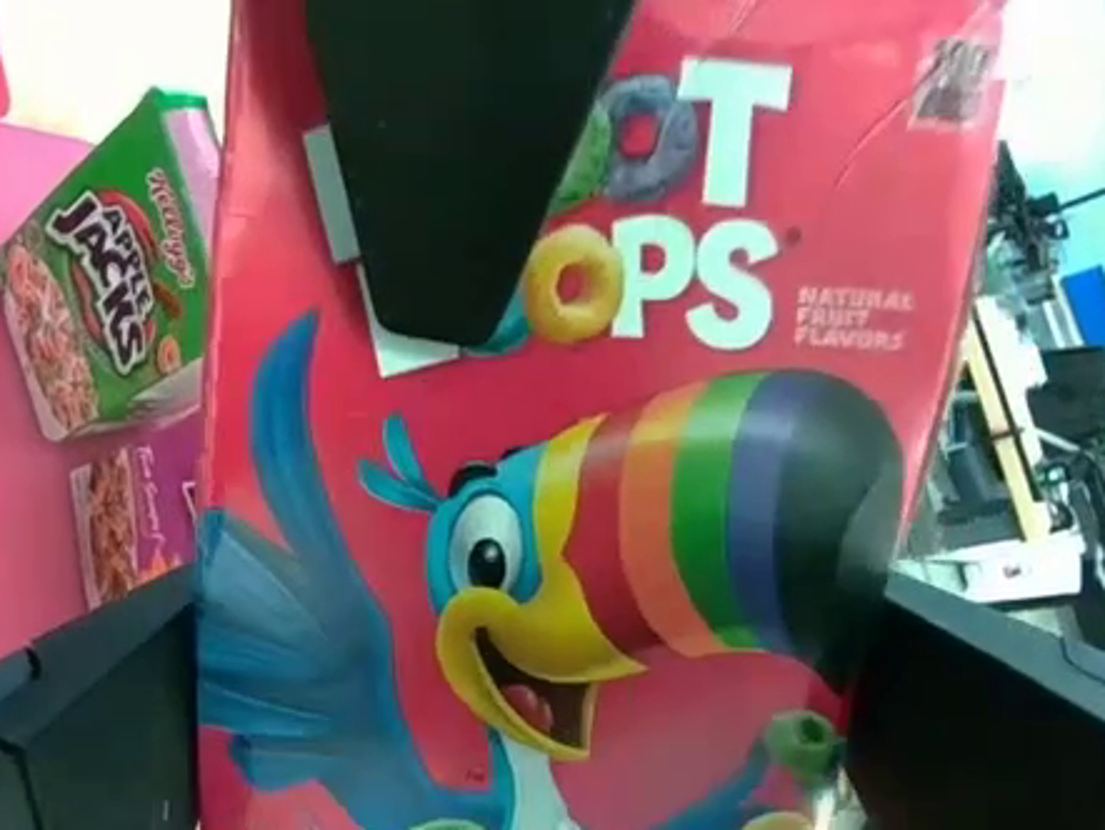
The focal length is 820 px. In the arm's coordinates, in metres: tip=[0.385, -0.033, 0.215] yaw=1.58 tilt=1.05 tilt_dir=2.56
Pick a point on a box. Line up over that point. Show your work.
Box: at (103, 258)
Going straight down, the gripper lands at: (542, 581)
Error right in the picture ≈ -0.022 m
Error up in the picture ≈ 0.126 m
Picture right, in the arm's axes = (cos(yaw), sin(yaw)) = (cos(1.58), sin(1.58)) = (-0.009, 1.000)
Picture up, in the arm's axes = (-sin(yaw), cos(yaw)) = (-1.000, -0.009)
Move = error right · picture right + error up · picture up = -0.022 · (-0.009, 1.000) + 0.126 · (-1.000, -0.009) = (-0.126, -0.023) m
Target = tip + move = (0.385, -0.033) + (-0.126, -0.023) = (0.259, -0.056) m
Length of the move = √((-0.126)² + (-0.023)²) = 0.128 m
Lined up already (within 0.02 m)? 0.128 ≥ 0.02, so no
